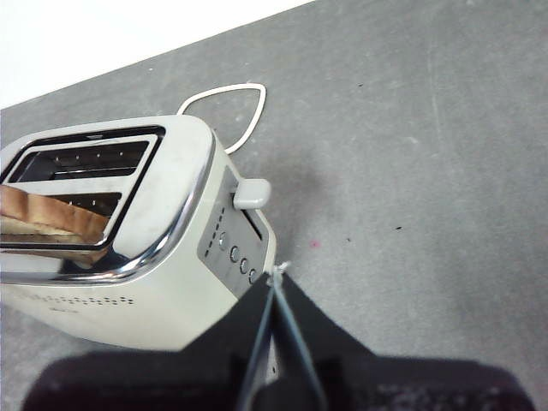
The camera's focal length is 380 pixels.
sideways move to the button at (x=253, y=193) - left: 22 millimeters
TCP advance needed to reach the button at (x=253, y=193) - 177 millimeters
